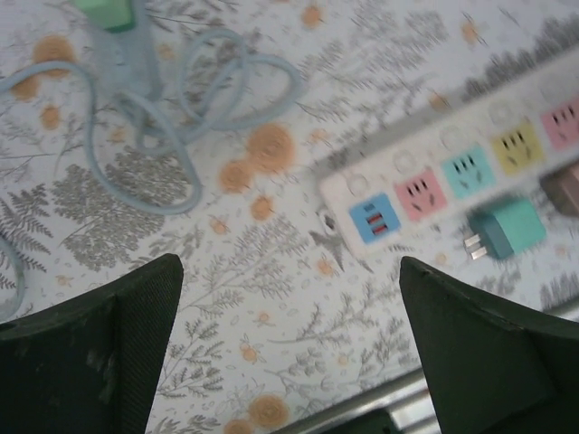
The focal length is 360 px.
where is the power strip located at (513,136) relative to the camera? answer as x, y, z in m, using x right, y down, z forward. [0.182, -0.066, 0.281]
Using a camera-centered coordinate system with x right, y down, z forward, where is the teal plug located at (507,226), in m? [0.185, 0.007, 0.293]
